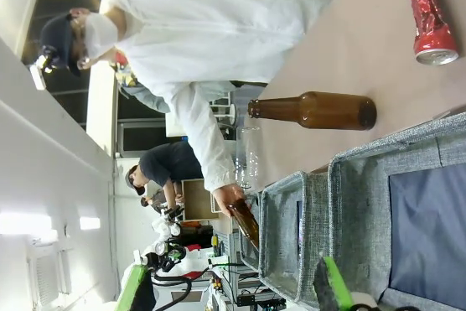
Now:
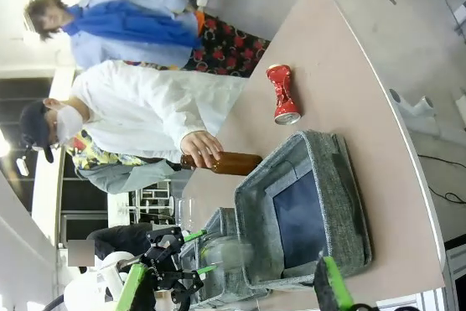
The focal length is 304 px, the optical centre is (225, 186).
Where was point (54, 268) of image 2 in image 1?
[111, 178]
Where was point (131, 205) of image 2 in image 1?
hidden
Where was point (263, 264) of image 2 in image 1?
[358, 272]
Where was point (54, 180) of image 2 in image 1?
[110, 88]
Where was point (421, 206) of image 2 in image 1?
out of view
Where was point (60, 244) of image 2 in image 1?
[117, 153]
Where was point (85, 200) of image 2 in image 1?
[143, 108]
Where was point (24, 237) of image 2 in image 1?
[77, 152]
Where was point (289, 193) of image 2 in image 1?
[421, 179]
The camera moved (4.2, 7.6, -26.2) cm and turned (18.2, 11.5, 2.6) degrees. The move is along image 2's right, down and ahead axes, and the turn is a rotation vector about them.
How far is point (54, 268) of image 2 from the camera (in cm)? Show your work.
Match in image 1: (111, 178)
Lens distortion: too large to triangulate
Depth by eye ~ 488.9 cm
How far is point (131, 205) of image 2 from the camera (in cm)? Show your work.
Match in image 1: hidden, so can't triangulate
Depth by eye ~ 503.6 cm
